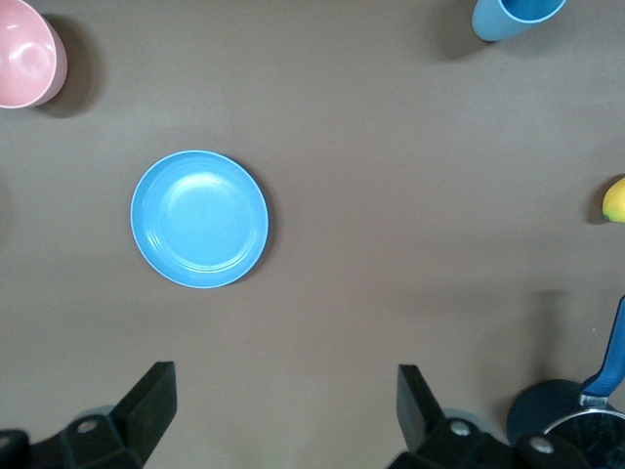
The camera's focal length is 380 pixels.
Determine the physical width of the blue plate at (198,207).
A. 20 cm B. 41 cm C. 85 cm
A
How far off is the blue plate at (198,207) from whoever took this picture?
A. 55 cm B. 234 cm C. 27 cm D. 114 cm
A
